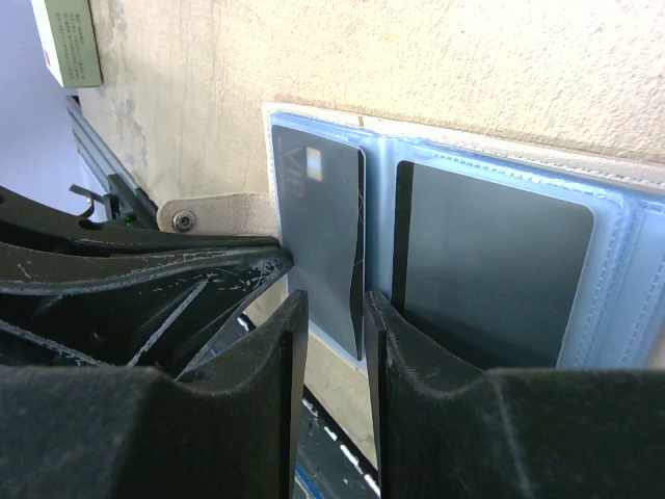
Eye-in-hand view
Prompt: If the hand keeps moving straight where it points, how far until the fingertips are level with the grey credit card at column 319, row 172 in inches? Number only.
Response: 1.4

